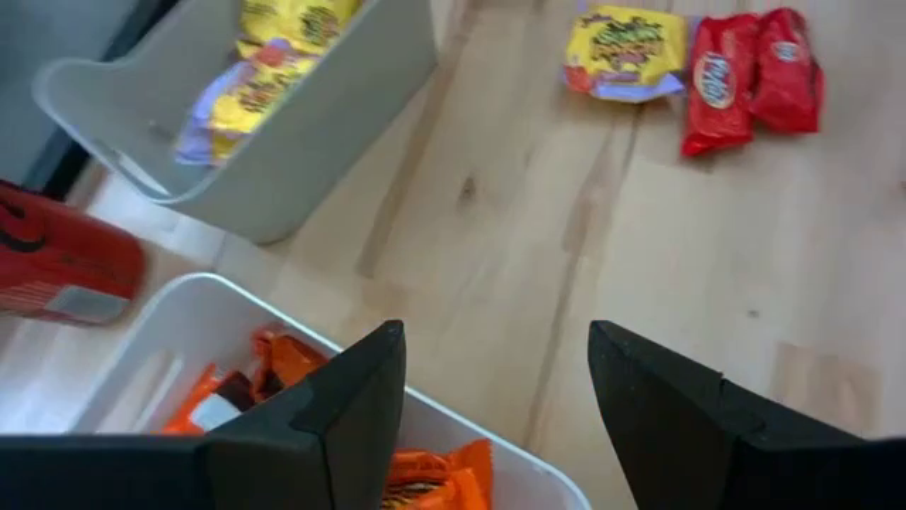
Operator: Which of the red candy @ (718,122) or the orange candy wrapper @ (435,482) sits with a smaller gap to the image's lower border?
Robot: the orange candy wrapper
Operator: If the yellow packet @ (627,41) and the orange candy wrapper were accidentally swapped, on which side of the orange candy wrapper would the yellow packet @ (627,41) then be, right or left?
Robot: left
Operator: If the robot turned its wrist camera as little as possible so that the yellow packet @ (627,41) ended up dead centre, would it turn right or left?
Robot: right
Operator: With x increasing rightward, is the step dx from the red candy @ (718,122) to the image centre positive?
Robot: no
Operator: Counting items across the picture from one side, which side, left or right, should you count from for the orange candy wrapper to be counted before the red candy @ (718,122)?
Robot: left
